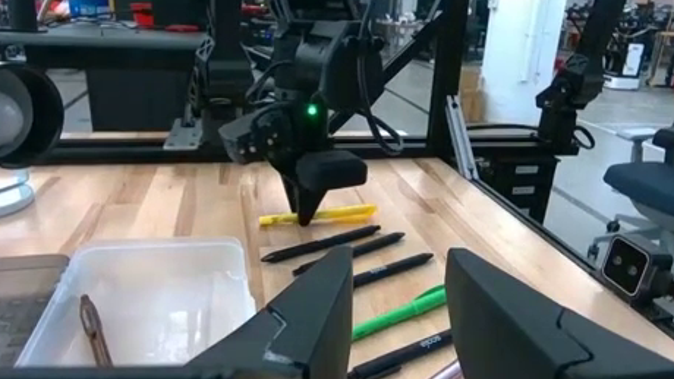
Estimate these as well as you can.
Which one is more distant from the lens: the spot at pixel [643, 185] or the spot at pixel [365, 214]?
The spot at pixel [643, 185].

Camera distance of the spot at pixel [408, 327]? Use centimeters.
~39.7 cm.

How distant is the spot at pixel [365, 214] from the spot at pixel [643, 185]? Use centimeters.
~201.0 cm.

I want to know how far the spot at pixel [484, 221] is from the camera. Use centimeters.
~58.5 cm.

checking depth order, the spot at pixel [37, 261] or the spot at pixel [503, 166] nearer the camera?
The spot at pixel [37, 261].

Depth to the spot at pixel [651, 46], please. Use centimeters.
~446.3 cm.

